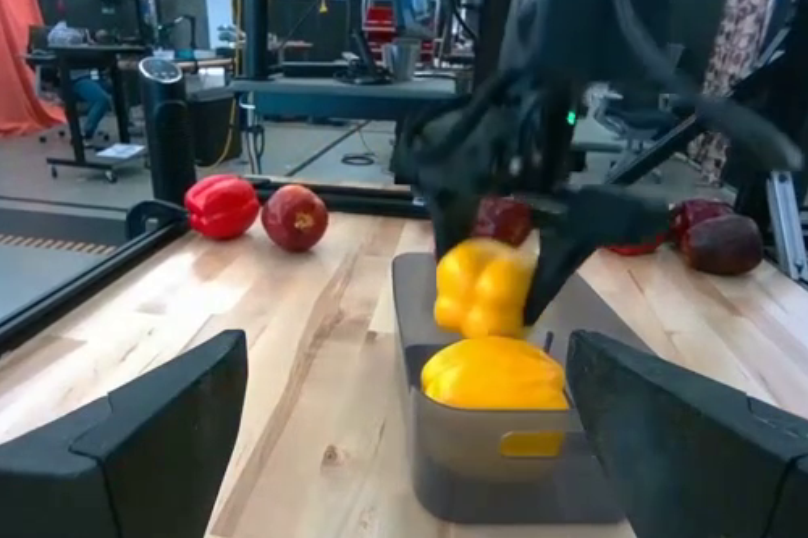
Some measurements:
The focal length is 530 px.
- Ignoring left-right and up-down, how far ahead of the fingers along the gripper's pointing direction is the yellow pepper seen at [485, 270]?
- 22.8 centimetres
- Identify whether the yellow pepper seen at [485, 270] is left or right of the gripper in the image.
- right
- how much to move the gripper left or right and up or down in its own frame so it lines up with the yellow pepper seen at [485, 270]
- right: 7.0 centimetres; down: 6.9 centimetres
